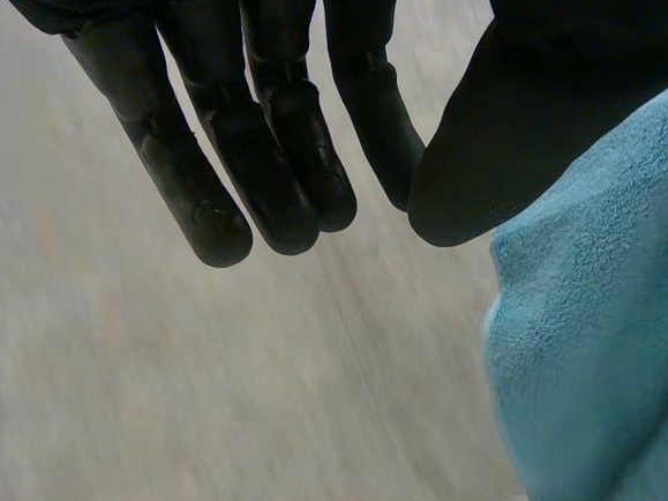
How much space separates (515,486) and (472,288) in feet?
0.98

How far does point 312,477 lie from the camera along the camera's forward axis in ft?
1.93

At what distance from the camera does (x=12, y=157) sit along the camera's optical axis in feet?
2.02

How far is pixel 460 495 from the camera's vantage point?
62.6 cm

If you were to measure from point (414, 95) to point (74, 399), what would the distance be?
693mm

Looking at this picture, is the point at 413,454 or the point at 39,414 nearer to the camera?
the point at 39,414

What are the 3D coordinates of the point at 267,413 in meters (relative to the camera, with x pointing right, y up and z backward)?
(-0.089, -0.217, -0.599)

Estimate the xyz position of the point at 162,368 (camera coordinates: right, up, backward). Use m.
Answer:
(-0.223, -0.153, -0.586)

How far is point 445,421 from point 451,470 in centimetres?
6.6

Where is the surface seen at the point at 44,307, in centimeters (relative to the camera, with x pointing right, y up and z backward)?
(-36.7, -7.2, -57.5)

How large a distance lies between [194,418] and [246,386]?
0.07 metres

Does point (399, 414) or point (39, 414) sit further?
point (399, 414)

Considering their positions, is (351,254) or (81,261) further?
(351,254)

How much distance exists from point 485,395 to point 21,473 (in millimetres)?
611

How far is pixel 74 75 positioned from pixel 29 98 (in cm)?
6.9

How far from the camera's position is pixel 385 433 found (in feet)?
2.06

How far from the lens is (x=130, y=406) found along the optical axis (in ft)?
1.85

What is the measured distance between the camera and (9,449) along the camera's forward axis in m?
0.53

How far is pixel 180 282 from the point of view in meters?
0.62

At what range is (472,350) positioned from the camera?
690 millimetres

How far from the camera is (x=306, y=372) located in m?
0.62
